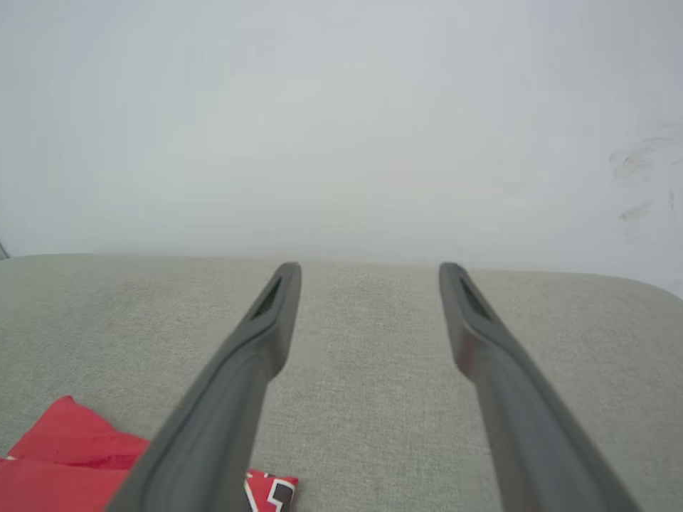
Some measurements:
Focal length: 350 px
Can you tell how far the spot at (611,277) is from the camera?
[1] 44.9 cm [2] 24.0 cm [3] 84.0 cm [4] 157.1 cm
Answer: [1]
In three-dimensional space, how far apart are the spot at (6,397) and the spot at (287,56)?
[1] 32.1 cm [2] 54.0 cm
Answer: [2]
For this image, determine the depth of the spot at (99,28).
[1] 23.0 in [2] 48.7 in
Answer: [1]
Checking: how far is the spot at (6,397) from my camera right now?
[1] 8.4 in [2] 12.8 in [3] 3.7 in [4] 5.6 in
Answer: [2]
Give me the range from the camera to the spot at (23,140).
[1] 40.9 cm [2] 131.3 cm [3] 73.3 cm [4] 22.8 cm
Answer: [3]
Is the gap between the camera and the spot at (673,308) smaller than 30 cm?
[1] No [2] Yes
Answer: [1]
